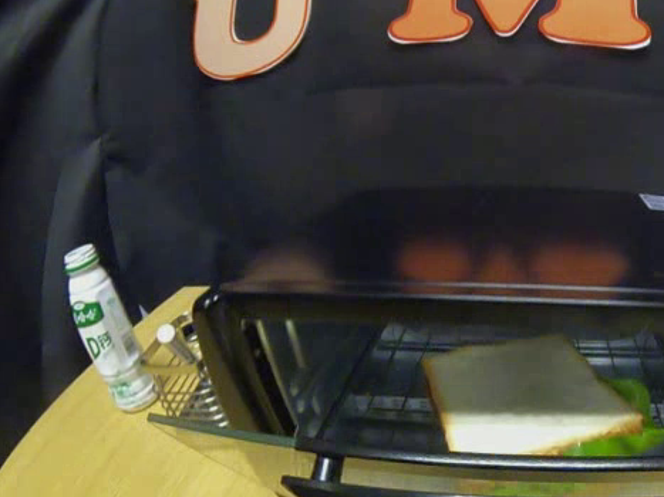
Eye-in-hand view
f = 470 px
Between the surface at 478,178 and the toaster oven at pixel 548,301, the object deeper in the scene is the surface at 478,178.
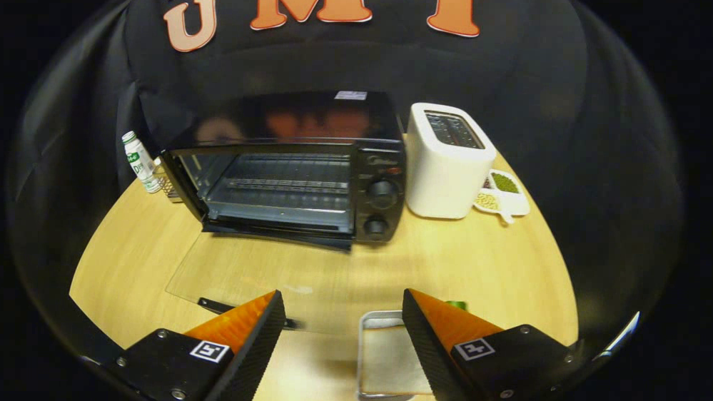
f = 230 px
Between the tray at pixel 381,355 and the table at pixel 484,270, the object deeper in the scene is the table.
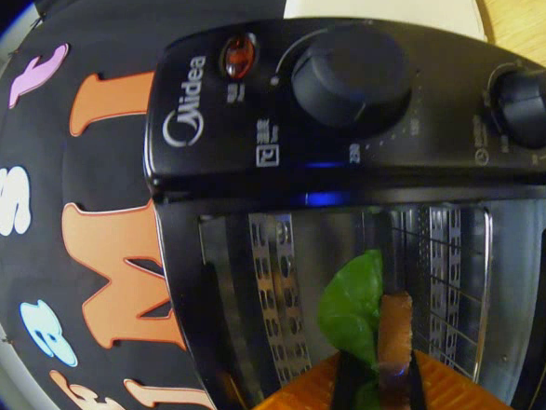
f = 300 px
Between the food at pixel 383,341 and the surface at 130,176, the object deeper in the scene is the surface at 130,176.
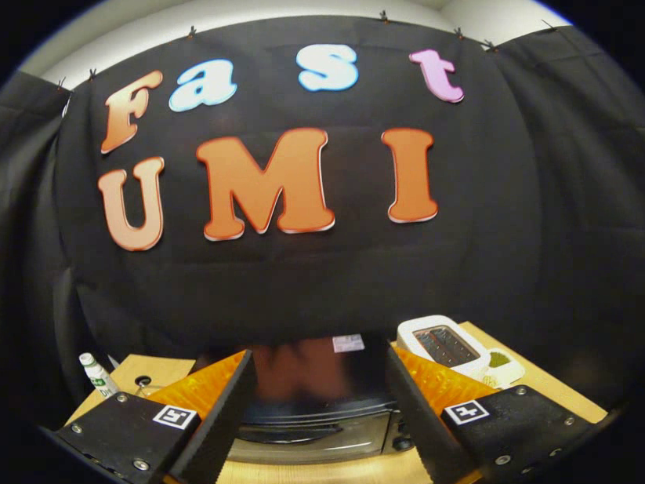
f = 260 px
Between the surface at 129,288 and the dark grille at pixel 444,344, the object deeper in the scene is the surface at 129,288.
